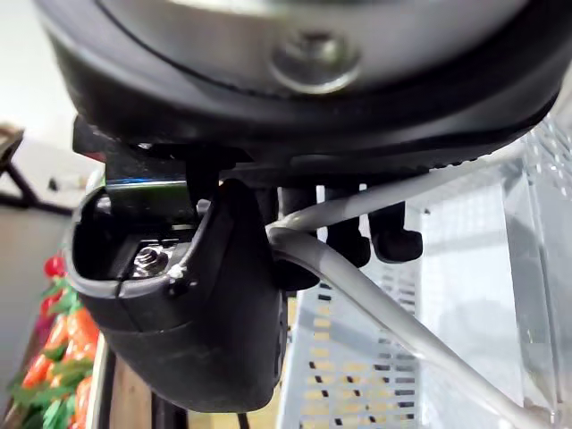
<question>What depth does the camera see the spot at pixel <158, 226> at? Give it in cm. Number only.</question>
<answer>6.4</answer>
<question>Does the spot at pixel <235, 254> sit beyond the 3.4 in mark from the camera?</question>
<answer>nope</answer>
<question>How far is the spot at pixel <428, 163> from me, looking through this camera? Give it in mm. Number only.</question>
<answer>71</answer>
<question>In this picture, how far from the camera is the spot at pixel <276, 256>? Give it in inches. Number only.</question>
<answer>3.7</answer>
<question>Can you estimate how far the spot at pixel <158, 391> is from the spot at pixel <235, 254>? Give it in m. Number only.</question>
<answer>0.039</answer>
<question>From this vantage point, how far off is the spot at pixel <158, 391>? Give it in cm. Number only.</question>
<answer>6.6</answer>
